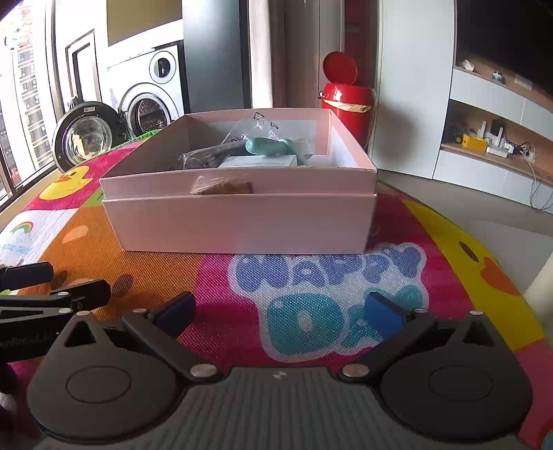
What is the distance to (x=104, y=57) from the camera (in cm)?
107.6

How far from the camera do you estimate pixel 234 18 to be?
2.742 feet

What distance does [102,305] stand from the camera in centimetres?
13.7

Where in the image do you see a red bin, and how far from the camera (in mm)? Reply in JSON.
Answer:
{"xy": [345, 103], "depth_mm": 985}

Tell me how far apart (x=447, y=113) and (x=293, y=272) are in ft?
5.245

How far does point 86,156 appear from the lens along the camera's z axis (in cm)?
126.9

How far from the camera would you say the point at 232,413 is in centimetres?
4.3

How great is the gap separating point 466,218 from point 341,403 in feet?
4.973

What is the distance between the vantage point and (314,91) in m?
1.202

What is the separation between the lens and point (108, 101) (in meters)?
1.248

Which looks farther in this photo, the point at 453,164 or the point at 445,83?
the point at 453,164

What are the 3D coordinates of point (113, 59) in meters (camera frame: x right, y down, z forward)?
(-1.039, -1.087, 1.069)

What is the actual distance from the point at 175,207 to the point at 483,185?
6.273ft

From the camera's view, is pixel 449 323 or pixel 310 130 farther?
pixel 310 130

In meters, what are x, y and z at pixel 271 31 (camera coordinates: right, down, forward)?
(-0.039, -0.889, 0.873)

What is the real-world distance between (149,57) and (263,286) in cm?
146.4

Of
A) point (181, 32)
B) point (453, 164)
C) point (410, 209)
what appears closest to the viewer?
point (410, 209)

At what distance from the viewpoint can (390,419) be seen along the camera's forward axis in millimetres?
40
